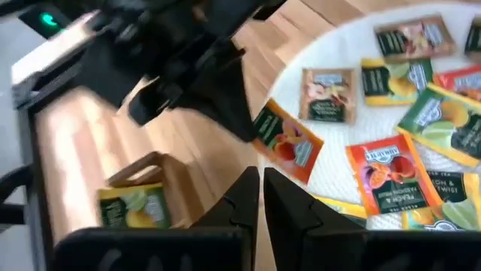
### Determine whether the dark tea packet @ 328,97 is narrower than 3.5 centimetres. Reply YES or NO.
NO

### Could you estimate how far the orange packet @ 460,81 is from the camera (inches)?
10.4 inches

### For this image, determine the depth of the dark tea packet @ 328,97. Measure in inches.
11.8 inches

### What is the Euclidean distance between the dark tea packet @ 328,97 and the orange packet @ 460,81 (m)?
0.139 metres

